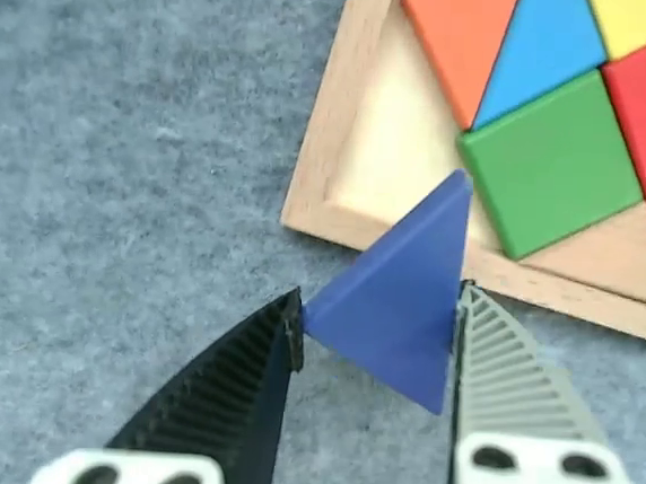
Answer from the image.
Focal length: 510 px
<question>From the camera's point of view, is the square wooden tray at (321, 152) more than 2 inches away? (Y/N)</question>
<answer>Y.</answer>
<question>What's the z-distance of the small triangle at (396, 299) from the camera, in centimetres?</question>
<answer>11.9 centimetres.</answer>
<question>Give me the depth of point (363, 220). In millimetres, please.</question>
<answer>132 millimetres.</answer>
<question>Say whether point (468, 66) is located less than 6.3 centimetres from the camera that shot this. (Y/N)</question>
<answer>N.</answer>
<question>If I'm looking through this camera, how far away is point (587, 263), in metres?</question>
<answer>0.133 metres.</answer>
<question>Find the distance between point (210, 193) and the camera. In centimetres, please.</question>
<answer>13.8 centimetres.</answer>
